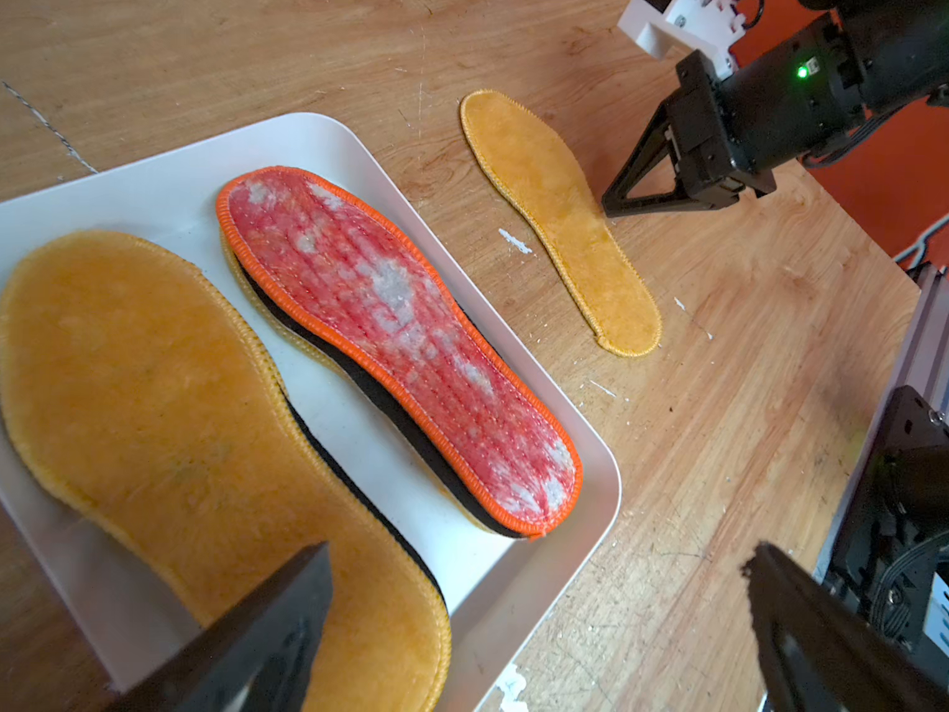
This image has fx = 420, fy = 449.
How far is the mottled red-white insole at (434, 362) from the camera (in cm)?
21.4
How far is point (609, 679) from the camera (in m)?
0.214
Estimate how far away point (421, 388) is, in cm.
20.9
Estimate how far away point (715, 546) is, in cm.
26.3
